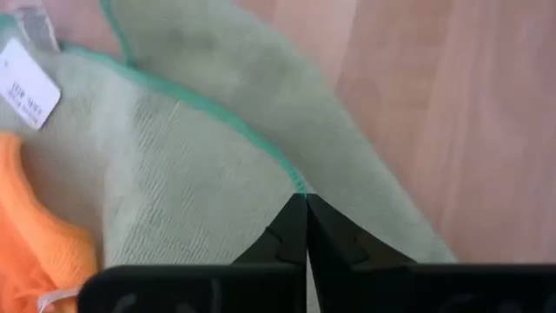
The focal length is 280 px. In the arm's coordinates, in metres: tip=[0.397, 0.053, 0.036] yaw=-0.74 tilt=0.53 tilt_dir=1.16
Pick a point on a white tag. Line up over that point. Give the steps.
White tag: pixel (29, 91)
Spot straight below the gripper: (313, 206)
Error right in the image: about -0.179 m
Error up in the image: about 0.072 m
Image right, in the arm's axes = (cos(yaw), sin(yaw)) = (cos(-0.74), sin(-0.74)) = (0.738, -0.674)
Image up, in the arm's axes = (-sin(yaw), cos(yaw)) = (0.674, 0.738)
Move = error right * image right + error up * image up = -0.179 * (0.738, -0.674) + 0.072 * (0.674, 0.738) = (-0.084, 0.174) m
Target = tip + move = (0.397, 0.053) + (-0.084, 0.174) = (0.313, 0.227) m
Length of the move = sqrt((-0.084)^2 + 0.174^2) = 0.193 m
Lined up before moving (within 0.02 m)? 0.193 >= 0.02, so no
